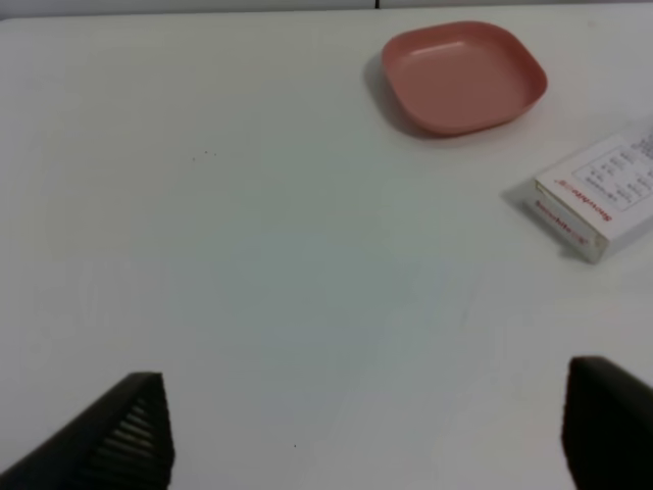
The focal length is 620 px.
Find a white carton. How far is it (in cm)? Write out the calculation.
Location: (601, 198)
Edge pixels: (577, 153), (628, 243)
Size in pixels = √((628 - 577)² + (243 - 153)²) = 103 px
Real size ≈ 8.0 cm
Distance from the camera = focal length · real size / size in pixels = 620 · 8.0 / 103 = 48.2 cm
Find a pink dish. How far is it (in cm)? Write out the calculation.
Location: (464, 77)
Edge pixels: (392, 92), (536, 61)
Size in pixels = √((536 - 392)² + (92 - 61)²) = 147 px
Real size ≈ 13.2 cm
Distance from the camera = focal length · real size / size in pixels = 620 · 13.2 / 147 = 55.7 cm
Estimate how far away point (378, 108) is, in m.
0.552
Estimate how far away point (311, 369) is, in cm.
39.1
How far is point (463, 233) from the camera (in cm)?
46.1
